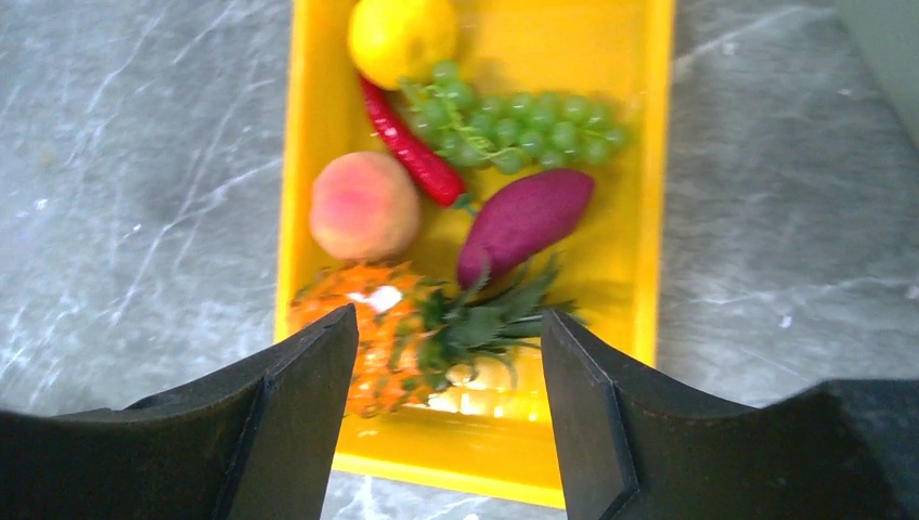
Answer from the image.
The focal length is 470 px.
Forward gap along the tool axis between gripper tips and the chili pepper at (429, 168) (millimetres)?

180 millimetres.

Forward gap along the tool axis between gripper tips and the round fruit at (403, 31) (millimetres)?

229 millimetres.

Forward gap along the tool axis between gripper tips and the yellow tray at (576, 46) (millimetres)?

253 millimetres.

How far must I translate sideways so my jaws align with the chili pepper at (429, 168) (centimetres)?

Left by 2.2 centimetres.

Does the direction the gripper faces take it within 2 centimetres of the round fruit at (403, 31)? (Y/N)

N.

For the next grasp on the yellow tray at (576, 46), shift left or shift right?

Right.

